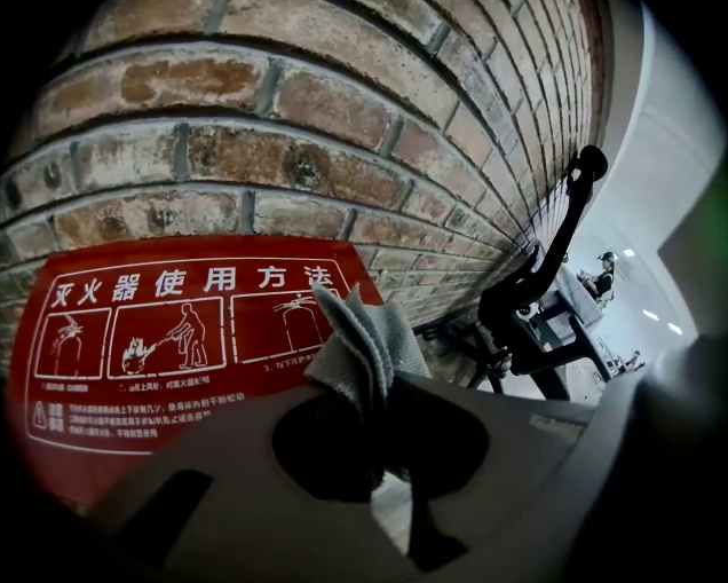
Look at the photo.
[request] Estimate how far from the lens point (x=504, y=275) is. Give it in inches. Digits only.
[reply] 41.1
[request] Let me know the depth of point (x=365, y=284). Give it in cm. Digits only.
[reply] 17.3
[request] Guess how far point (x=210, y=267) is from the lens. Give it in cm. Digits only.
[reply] 10.5
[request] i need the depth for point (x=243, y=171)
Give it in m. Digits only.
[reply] 0.114
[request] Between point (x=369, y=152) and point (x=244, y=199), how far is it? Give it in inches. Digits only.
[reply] 5.2
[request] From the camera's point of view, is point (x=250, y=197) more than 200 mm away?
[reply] No.
